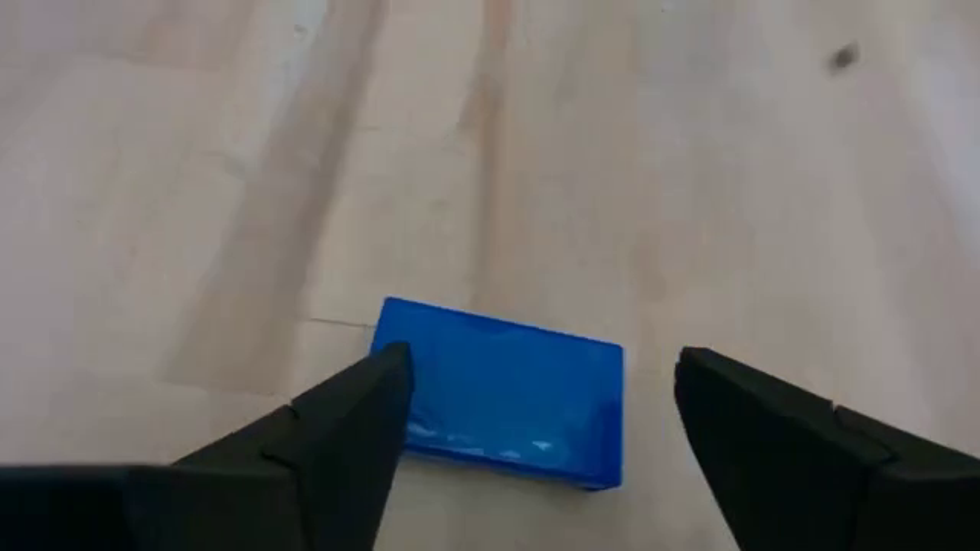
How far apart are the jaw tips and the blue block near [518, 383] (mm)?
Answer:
7
